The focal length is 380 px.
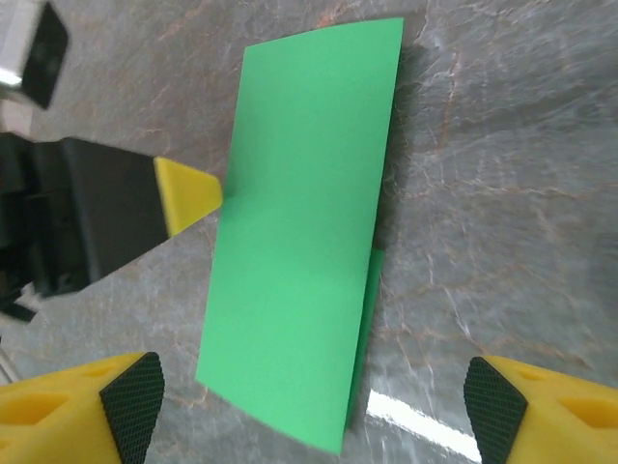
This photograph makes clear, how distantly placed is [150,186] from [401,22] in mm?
130

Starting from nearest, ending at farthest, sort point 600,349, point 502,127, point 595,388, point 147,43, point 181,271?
point 595,388
point 600,349
point 502,127
point 181,271
point 147,43

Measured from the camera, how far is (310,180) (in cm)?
18.8

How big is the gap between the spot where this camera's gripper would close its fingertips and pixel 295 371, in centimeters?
10.0

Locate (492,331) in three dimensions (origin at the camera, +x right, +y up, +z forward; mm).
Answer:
(67, -38, 139)

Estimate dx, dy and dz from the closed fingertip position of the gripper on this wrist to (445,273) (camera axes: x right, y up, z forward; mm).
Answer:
(53, 17, 59)

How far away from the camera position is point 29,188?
147 mm

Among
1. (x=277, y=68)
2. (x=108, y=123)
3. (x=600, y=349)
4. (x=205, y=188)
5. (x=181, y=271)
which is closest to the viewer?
(x=600, y=349)

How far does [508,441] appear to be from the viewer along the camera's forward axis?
74mm

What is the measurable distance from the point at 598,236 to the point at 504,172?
0.037 metres

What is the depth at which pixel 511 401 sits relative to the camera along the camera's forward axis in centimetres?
7.3

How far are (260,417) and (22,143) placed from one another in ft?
0.549

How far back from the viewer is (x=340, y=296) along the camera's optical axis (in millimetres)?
175

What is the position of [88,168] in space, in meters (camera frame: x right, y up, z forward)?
(-0.090, 0.024, 0.150)

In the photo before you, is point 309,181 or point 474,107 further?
point 309,181

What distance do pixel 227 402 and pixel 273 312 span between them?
7.7 centimetres

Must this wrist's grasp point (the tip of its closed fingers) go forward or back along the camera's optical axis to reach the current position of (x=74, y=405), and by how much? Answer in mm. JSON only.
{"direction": "back", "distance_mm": 29}

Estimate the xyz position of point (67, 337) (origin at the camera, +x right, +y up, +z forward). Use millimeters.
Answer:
(-261, -116, 397)

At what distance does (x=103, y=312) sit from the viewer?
1.132ft

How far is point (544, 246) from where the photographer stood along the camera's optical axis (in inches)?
5.16

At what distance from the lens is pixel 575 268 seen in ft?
0.409

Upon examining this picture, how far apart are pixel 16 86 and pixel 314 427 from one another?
0.199m

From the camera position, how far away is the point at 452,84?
0.156 meters

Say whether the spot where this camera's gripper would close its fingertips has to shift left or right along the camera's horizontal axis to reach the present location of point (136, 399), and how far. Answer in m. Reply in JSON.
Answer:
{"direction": "left", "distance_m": 0.039}

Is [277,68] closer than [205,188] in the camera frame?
No

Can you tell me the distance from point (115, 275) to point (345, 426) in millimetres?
258

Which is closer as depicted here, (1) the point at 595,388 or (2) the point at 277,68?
(1) the point at 595,388
